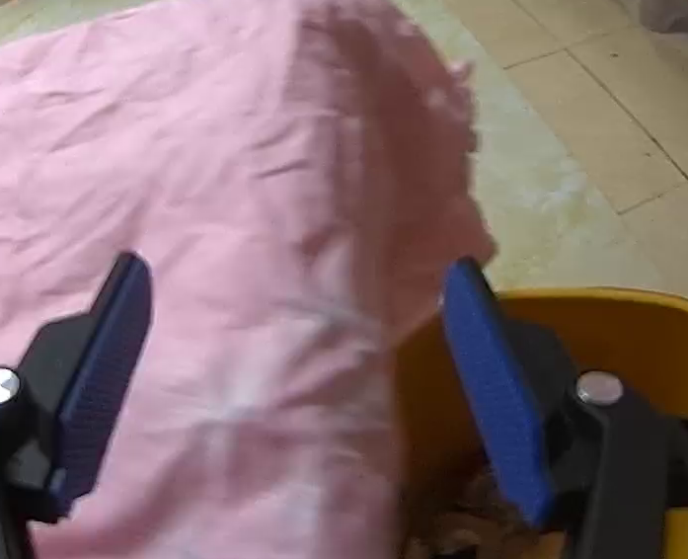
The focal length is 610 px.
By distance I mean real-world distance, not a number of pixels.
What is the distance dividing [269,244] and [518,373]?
0.108 metres

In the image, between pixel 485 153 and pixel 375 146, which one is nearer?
pixel 375 146

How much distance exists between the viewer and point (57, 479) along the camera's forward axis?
6.9 cm

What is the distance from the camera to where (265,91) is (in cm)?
22.4

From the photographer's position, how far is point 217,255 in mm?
186

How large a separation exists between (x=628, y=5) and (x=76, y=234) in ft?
5.249

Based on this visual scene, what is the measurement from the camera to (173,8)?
0.945ft

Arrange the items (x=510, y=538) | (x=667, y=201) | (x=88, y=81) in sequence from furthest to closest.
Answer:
(x=667, y=201) > (x=510, y=538) > (x=88, y=81)

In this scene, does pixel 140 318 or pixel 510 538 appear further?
pixel 510 538

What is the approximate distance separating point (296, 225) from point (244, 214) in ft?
0.059

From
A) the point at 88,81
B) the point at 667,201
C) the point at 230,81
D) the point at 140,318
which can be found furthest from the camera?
the point at 667,201

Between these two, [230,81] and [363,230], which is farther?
[230,81]

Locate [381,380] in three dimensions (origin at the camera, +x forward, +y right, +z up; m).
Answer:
(0.175, 0.011, -0.030)

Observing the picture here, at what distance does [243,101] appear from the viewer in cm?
22.2

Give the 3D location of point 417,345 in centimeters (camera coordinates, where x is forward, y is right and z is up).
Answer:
(30.1, 3.6, -3.3)

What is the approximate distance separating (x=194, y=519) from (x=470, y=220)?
322mm

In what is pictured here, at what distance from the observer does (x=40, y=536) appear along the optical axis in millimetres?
144

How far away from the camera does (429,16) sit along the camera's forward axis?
1531 mm

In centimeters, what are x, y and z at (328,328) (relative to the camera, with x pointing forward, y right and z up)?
(17.0, -0.4, -1.4)

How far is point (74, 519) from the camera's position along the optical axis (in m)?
0.145

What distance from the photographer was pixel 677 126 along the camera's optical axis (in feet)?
3.822

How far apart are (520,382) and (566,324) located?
242 mm

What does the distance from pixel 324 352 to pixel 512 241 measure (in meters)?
0.980
